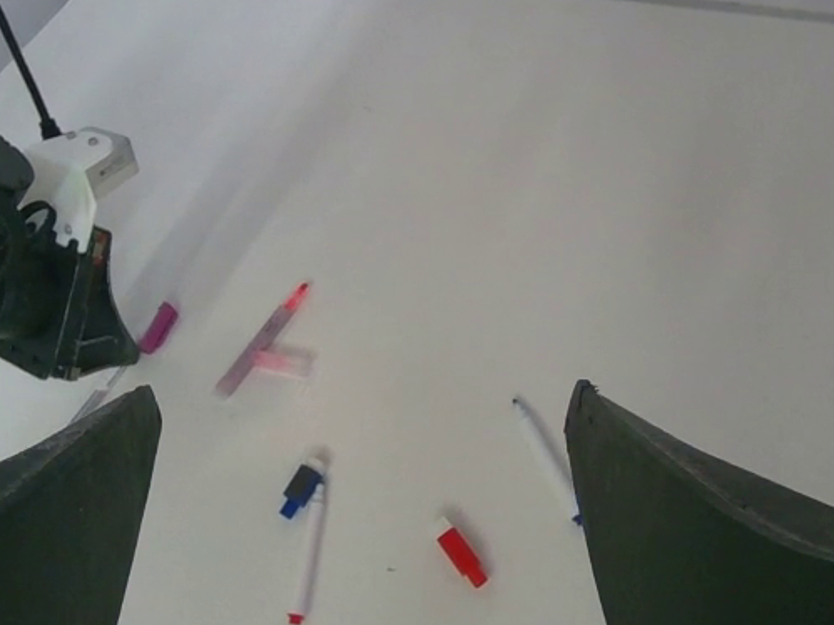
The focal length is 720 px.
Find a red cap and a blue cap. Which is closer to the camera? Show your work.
Red cap: at (458, 550), depth ≈ 40.3 cm
Blue cap: at (300, 488), depth ≈ 44.4 cm
Compare the depths: 40.3 < 44.4
Closer: red cap
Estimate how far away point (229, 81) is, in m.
0.69
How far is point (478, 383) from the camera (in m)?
0.46
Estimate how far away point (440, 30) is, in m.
0.65
